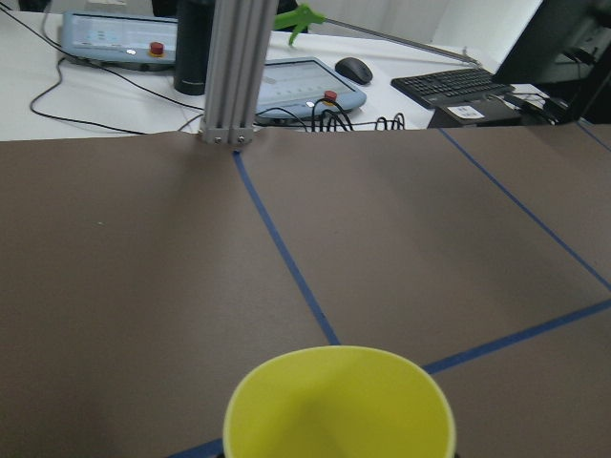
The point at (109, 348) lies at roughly 13.9 in from the camera.
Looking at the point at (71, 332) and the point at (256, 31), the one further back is the point at (256, 31).
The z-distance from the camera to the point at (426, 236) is 22.0 in.
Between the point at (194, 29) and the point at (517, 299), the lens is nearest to the point at (517, 299).
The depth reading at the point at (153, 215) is 18.7 in.
